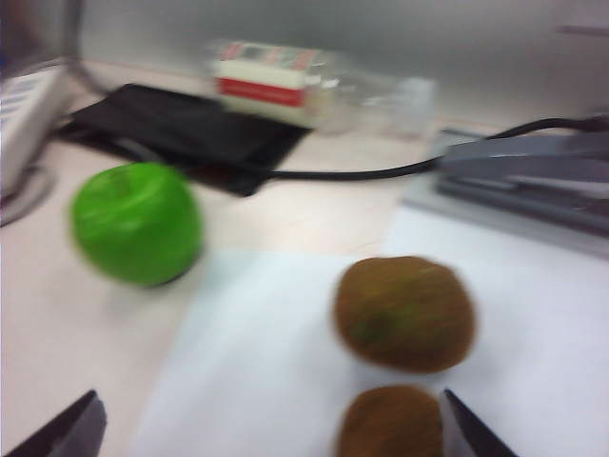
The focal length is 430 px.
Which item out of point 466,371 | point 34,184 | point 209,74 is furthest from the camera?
point 209,74

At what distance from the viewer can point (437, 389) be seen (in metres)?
0.217

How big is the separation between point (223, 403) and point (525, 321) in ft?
0.551

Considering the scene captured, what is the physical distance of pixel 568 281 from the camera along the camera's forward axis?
0.245 metres

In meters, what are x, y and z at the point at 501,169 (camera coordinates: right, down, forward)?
(0.120, -0.036, 0.272)

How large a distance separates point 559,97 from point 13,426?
0.404 metres

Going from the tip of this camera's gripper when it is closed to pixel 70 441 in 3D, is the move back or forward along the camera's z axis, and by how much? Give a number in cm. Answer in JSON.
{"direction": "back", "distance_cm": 1.7}

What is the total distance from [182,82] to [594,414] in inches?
18.93

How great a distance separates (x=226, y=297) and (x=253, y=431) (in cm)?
8.7

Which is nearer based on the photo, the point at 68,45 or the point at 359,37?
the point at 359,37

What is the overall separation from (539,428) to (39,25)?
28.28 inches

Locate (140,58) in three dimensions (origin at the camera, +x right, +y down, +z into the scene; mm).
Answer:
(-210, -209, 539)

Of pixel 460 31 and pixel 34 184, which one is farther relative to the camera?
pixel 34 184

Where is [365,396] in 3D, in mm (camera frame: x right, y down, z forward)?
(23, 70, 179)

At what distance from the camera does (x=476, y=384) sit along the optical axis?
0.216m

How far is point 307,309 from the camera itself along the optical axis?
0.262 m

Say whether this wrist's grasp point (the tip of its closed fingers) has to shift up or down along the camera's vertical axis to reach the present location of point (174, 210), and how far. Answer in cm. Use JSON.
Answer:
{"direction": "up", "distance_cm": 4.7}

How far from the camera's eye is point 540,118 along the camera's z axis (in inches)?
12.77

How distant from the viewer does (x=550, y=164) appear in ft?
0.828

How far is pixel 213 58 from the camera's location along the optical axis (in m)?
0.385

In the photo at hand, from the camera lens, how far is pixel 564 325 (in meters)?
0.228

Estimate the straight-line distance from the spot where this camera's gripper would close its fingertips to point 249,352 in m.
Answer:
0.160

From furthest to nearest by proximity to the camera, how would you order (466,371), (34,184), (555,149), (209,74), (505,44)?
(209,74), (34,184), (505,44), (555,149), (466,371)

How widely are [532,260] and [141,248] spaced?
230 millimetres

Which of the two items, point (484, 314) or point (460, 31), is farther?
point (460, 31)

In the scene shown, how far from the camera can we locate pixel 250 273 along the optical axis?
0.288 m

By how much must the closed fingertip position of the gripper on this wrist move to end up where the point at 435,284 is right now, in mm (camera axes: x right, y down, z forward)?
(67, -11, 104)
